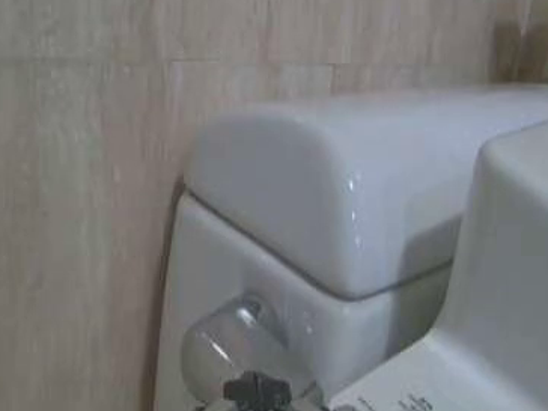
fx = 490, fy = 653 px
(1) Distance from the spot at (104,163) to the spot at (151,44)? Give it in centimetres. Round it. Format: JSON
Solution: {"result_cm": 7}
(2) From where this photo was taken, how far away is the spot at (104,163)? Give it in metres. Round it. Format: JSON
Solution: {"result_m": 0.32}
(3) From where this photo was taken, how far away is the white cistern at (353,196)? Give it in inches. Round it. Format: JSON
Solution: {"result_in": 10}
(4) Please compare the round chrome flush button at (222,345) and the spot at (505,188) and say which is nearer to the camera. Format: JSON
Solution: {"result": "spot at (505,188)"}
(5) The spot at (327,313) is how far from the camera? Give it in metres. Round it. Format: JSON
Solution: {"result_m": 0.25}
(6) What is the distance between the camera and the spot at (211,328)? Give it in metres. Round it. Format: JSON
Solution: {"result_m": 0.25}
